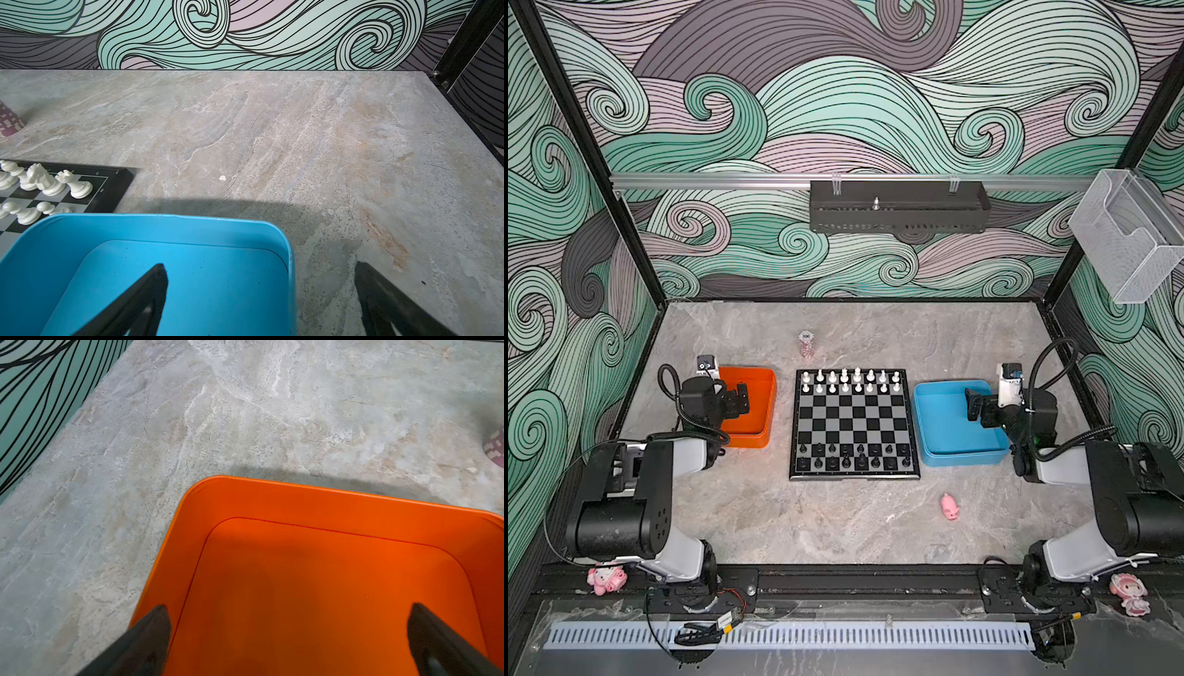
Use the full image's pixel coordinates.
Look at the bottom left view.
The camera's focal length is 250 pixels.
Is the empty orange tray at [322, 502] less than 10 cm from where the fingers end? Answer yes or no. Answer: Yes.
